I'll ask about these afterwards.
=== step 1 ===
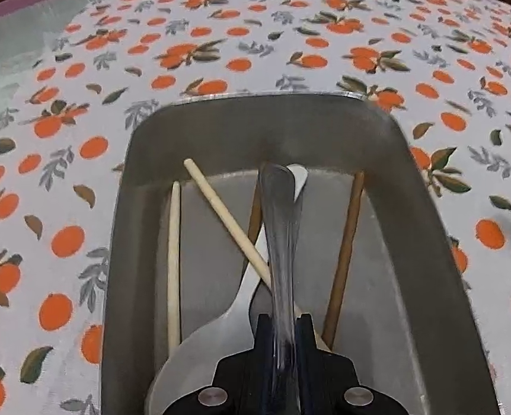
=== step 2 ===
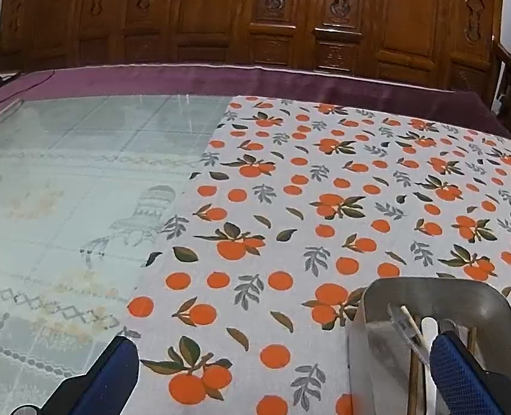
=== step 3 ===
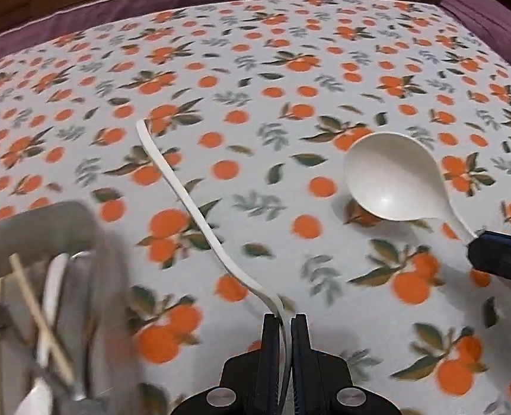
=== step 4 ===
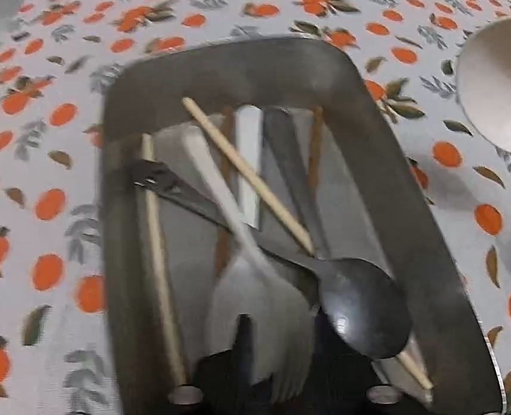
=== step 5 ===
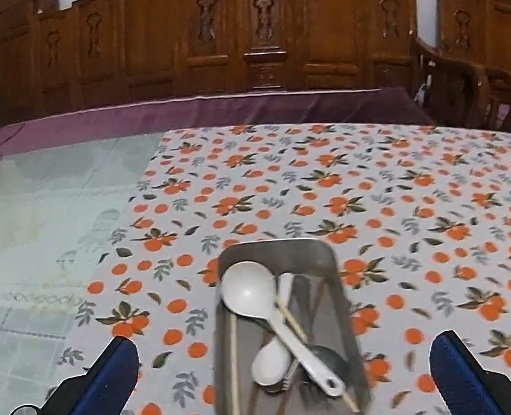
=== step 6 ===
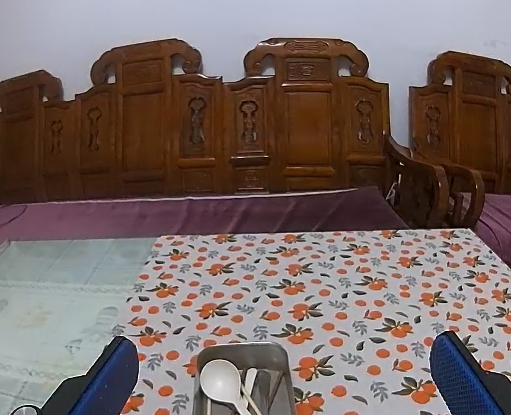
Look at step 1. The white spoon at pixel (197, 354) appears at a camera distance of 14.0 cm.
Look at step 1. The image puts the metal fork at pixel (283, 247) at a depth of 14.5 cm.
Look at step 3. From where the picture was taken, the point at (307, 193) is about 27.4 cm away.
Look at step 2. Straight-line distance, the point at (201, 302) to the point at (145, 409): 10.2 cm.
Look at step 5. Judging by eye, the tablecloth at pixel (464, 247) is 43.7 cm from the camera.
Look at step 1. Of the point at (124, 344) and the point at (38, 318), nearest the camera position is the point at (124, 344).
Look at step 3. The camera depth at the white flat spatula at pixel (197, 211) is 26.5 cm.
